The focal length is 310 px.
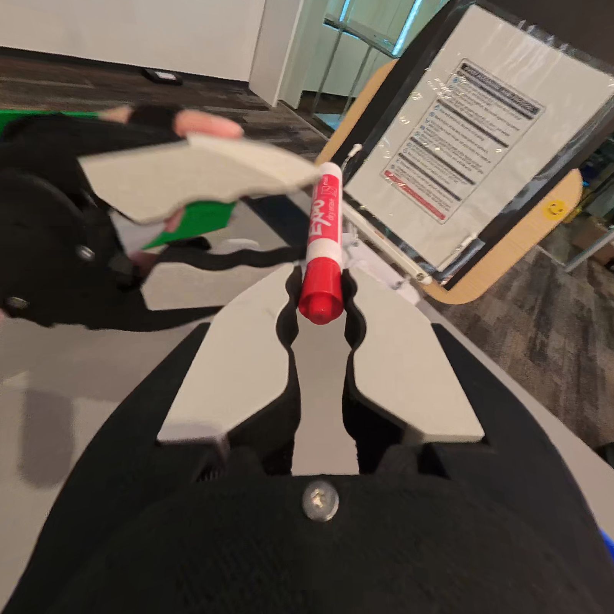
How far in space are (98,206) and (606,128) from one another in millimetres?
494

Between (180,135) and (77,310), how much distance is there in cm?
9.7

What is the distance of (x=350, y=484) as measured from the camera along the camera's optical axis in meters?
0.05

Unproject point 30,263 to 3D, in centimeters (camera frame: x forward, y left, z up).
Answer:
(13.6, 11.5, 1.9)

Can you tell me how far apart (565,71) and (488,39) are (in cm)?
10.2

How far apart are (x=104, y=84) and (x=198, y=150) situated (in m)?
2.90

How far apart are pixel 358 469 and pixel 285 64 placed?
3.52 m

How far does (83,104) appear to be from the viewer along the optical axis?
74.78 inches

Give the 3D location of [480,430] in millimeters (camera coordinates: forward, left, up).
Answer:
(64, -37, -25)

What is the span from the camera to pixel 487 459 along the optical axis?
60 mm

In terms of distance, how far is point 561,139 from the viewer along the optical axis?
33.8 centimetres

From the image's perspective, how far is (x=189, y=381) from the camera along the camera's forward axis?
0.259 ft

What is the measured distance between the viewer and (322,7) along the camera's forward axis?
270.4 centimetres

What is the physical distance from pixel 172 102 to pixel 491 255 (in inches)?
110.07

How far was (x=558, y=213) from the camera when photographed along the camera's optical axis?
1.185 ft

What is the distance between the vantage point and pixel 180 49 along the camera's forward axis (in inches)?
99.72

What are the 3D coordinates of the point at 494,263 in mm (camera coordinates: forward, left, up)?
(406, -263, 63)

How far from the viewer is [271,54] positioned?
2.85m
